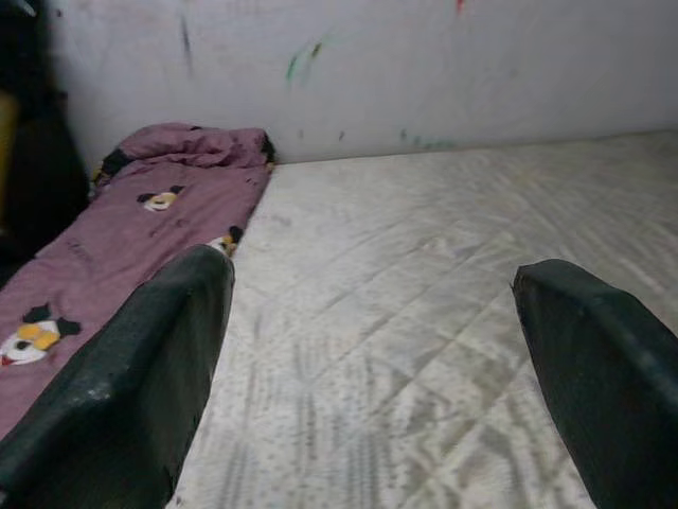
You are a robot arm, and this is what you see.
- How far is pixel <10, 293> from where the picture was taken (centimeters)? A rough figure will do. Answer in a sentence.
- The range from the camera to pixel <10, 293> is 77 cm.
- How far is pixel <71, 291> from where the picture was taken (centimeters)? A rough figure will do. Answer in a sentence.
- The range from the camera to pixel <71, 291> is 75 cm.
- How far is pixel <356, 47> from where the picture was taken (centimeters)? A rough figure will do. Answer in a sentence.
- The range from the camera to pixel <356, 47> is 112 cm.
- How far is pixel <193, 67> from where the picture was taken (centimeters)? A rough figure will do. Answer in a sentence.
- The range from the camera to pixel <193, 67> is 114 cm.
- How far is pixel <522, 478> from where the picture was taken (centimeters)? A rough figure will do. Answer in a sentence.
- The range from the camera to pixel <522, 478> is 43 cm.
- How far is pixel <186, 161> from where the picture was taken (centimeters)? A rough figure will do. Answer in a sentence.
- The range from the camera to pixel <186, 161> is 116 cm.
